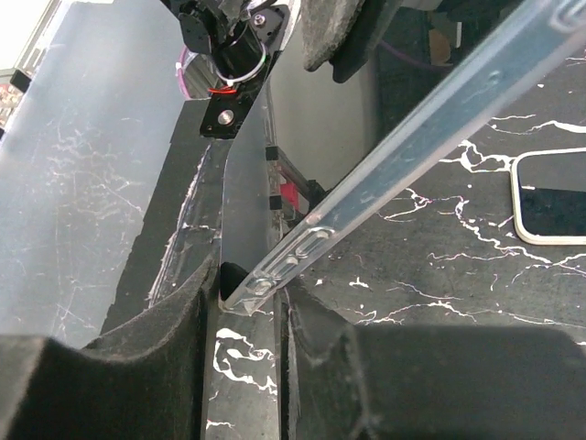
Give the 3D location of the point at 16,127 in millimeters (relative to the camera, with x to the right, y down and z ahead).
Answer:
(-466, -156, 637)

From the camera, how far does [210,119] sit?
1.556 ft

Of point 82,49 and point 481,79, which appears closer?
point 481,79

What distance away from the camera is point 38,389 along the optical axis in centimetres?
3.4

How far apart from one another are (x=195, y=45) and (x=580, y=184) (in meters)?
0.37

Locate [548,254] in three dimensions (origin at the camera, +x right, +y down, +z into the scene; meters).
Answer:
(0.189, 0.026, 0.305)

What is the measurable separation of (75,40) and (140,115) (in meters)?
0.29

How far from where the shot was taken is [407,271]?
0.33 m

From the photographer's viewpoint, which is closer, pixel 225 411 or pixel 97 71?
pixel 225 411

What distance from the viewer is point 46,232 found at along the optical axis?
50.6 cm

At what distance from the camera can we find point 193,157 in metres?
0.47

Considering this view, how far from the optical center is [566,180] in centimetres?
31.3

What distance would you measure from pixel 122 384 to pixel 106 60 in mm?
691

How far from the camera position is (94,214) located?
485 millimetres

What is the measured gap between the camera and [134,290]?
417 mm

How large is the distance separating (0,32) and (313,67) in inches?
38.92

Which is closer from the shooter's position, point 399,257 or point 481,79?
point 481,79
